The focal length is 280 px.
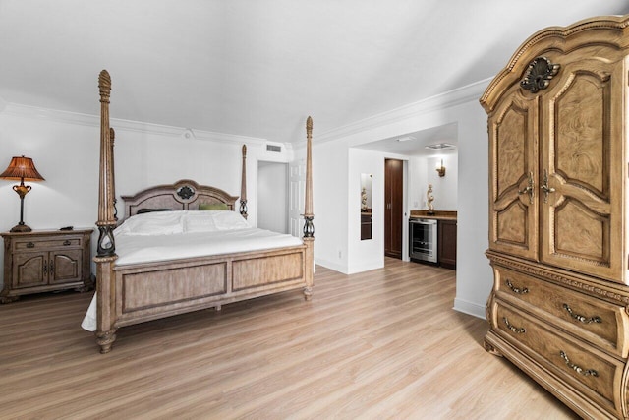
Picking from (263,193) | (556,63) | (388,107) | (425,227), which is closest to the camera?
(556,63)

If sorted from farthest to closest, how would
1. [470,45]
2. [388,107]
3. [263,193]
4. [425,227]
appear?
[263,193] → [425,227] → [388,107] → [470,45]

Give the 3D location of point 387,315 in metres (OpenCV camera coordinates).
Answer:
(0.81, 1.16, 3.10)

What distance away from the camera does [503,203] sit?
2.15 metres

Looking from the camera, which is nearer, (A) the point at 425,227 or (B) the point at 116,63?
(B) the point at 116,63

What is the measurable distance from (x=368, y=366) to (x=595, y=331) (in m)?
1.39

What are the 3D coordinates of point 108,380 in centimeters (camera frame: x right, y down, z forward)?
(-144, 119, 197)

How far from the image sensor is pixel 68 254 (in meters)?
3.76

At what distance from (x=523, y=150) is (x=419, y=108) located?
1.87 m

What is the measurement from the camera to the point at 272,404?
1750mm

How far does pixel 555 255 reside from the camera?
69.0 inches

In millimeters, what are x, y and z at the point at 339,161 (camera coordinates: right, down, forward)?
(448, -860, 5035)

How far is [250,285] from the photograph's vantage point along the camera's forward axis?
10.2 feet

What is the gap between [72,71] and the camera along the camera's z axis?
2.88 metres

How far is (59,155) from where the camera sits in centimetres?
409

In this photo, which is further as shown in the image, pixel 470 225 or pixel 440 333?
pixel 470 225

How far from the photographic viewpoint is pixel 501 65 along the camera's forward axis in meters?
2.63

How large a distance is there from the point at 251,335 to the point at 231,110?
305 centimetres

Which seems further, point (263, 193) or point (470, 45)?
point (263, 193)

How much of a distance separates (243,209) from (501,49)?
4.47 meters

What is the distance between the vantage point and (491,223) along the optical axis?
2.29 meters

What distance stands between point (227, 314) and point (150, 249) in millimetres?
1126

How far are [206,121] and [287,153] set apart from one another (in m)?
2.05
